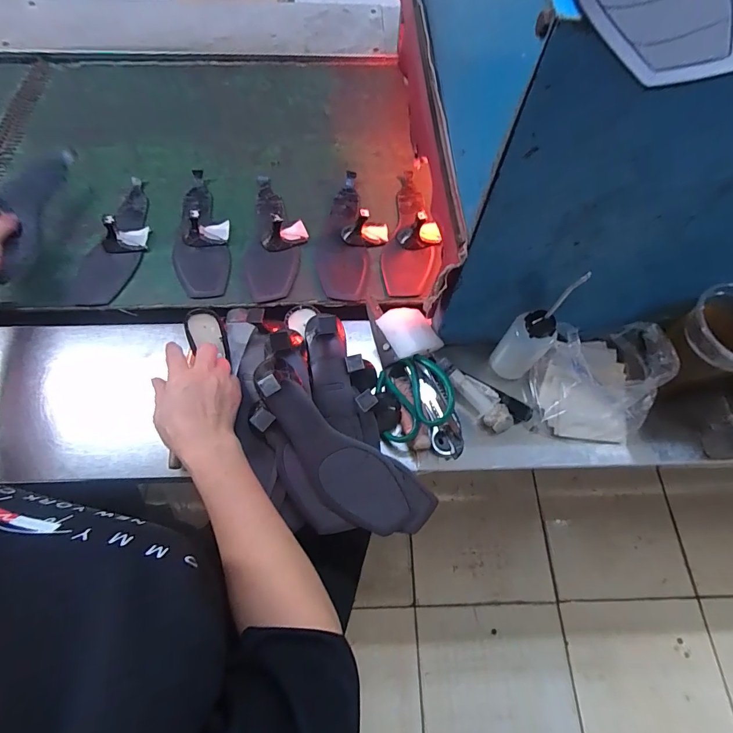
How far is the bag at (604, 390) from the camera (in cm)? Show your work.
Edges: (528, 374), (676, 374)
True size ~ 16.8 cm
Apparent size = 676 - 528 = 148 px
Focal length ~ 390 px
Depth = focal length * true size / apparent size = 390 * 16.8 / 148 = 44.3 cm
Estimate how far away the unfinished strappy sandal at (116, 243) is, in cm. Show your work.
Edges: (145, 182), (86, 306)
True size ~ 20.2 cm
Apparent size = sqrt((145 - 86)**2 + (306 - 182)**2) = 137 px
Depth = focal length * true size / apparent size = 390 * 20.2 / 137 = 57.5 cm
